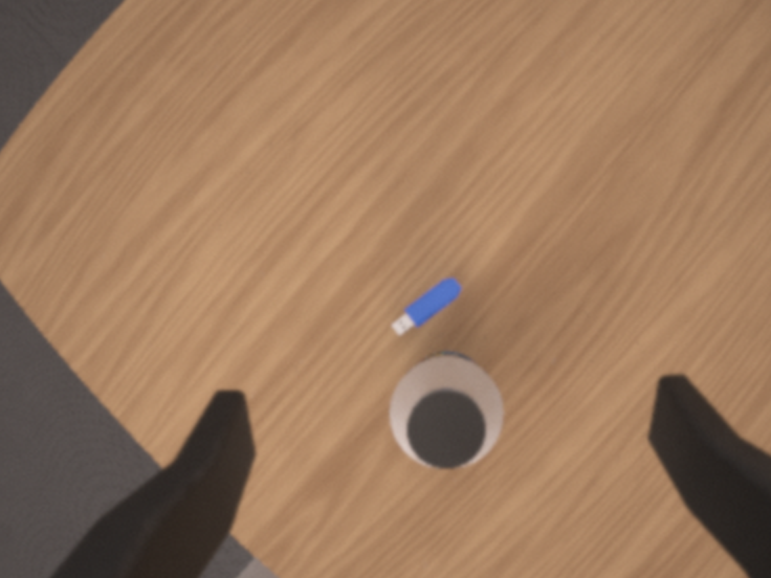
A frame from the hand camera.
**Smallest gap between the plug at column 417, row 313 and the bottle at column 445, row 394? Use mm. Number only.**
19

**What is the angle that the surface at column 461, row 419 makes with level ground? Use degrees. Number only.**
0

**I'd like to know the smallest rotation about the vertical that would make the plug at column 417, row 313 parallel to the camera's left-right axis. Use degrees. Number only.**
37

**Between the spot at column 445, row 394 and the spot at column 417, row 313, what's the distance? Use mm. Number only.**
156

